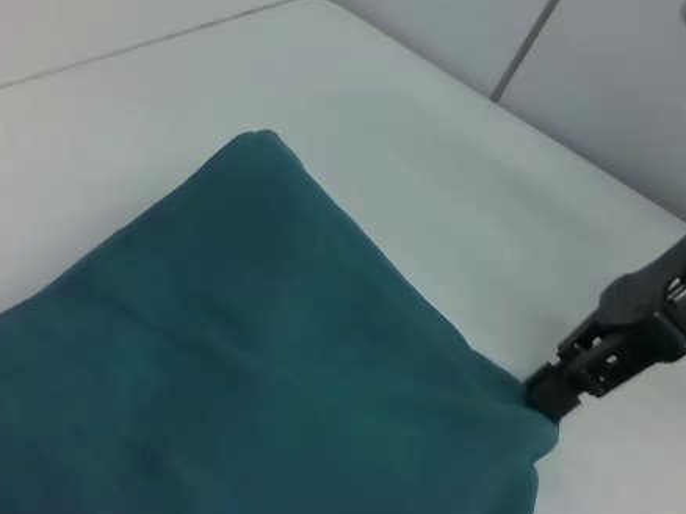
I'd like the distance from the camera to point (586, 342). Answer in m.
about 0.468 m
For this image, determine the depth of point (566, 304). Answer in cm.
about 58.9 cm
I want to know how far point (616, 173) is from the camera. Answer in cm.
about 79.2 cm
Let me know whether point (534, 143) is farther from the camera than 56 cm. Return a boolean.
true
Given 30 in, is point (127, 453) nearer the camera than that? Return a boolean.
true
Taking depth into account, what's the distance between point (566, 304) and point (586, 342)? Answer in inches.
about 4.8 in
